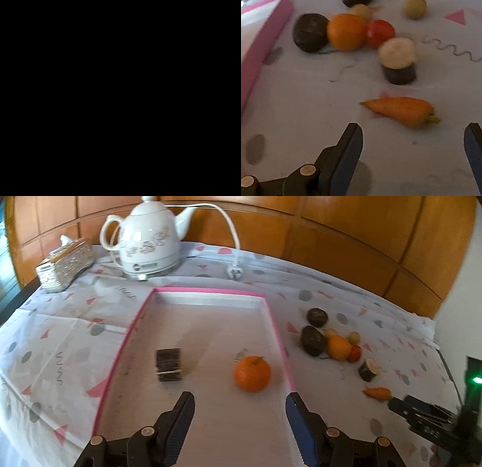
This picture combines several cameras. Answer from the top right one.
Estimate, in the real 3D scene, the distance from the red tomato seen at (380, 32) to the pink-rimmed tray seen at (250, 65). I need it in cm. Format: JSON
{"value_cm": 15.6}

I want to know how far the carrot seen at (402, 110) is from the spot at (298, 105). I need it in cm. Format: JSON
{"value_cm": 10.2}

Am I right that the red tomato seen at (380, 32) is closer to the camera than the pink-rimmed tray seen at (250, 65), or not? Format: JSON
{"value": true}

Give me the depth of the spot at (284, 125). I need it in cm. Format: JSON
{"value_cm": 19.3}

If I'm looking through this camera, how far away is the carrot seen at (402, 110) (cm)? Format: JSON
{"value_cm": 15.0}

What's the range from the camera to the spot at (258, 128) (cm)? Format: JSON
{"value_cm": 20.1}

What's the depth to the spot at (414, 77) (cm)? Format: JSON
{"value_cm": 17.5}

